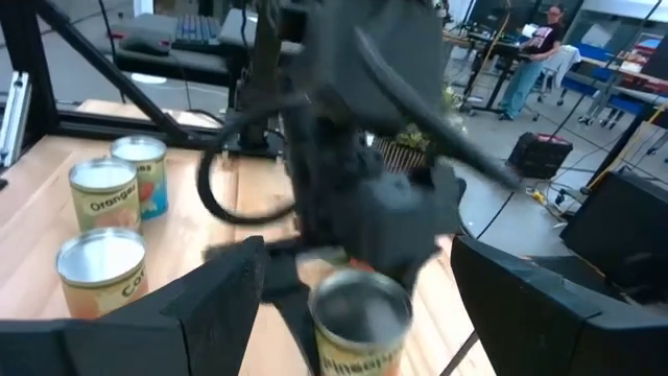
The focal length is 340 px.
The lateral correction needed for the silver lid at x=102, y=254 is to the left.
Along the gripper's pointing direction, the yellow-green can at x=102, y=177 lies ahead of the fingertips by 26.4cm.
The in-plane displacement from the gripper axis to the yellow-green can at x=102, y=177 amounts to 27.1cm left and 6.4cm down.
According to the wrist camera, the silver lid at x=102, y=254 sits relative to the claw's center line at 10.1cm down.
